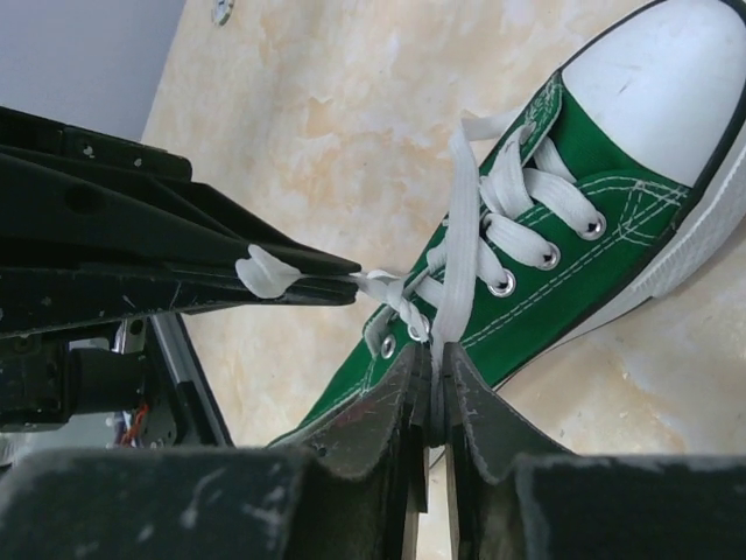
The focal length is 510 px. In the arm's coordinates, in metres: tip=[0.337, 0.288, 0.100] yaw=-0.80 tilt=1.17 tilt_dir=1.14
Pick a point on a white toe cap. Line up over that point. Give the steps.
White toe cap: at (655, 81)
Going straight down, the gripper lands at: (519, 356)
Offset right in the image ≈ 0.057 m
Offset up in the image ≈ 0.083 m
Image right, in the arm's axes = (cos(yaw), sin(yaw)) = (cos(-0.80), sin(-0.80)) = (0.697, -0.717)
Image up, in the arm's axes = (-sin(yaw), cos(yaw)) = (0.717, 0.697)
Move = offset right × image right + offset up × image up = 0.057 × (0.697, -0.717) + 0.083 × (0.717, 0.697) = (0.099, 0.017) m
Goal = tip + move = (0.337, 0.288) + (0.099, 0.017) = (0.436, 0.305) m
Distance to move = √(0.099² + 0.017²) = 0.100 m
Already lined up (within 0.02 m)? 0.100 ≥ 0.02, so no
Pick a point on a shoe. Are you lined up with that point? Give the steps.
Shoe: at (610, 191)
Going straight down, the gripper lands at: (519, 356)
Offset right in the image ≈ 0.042 m
Offset up in the image ≈ 0.049 m
Image right, in the arm's axes = (cos(yaw), sin(yaw)) = (cos(-0.80), sin(-0.80)) = (0.697, -0.717)
Image up, in the arm's axes = (-sin(yaw), cos(yaw)) = (0.717, 0.697)
Move = offset right × image right + offset up × image up = 0.042 × (0.697, -0.717) + 0.049 × (0.717, 0.697) = (0.064, 0.004) m
Goal = tip + move = (0.337, 0.288) + (0.064, 0.004) = (0.401, 0.292) m
Distance to move = √(0.064² + 0.004²) = 0.064 m
Lined up (within 0.02 m)? 0.064 ≥ 0.02, so no
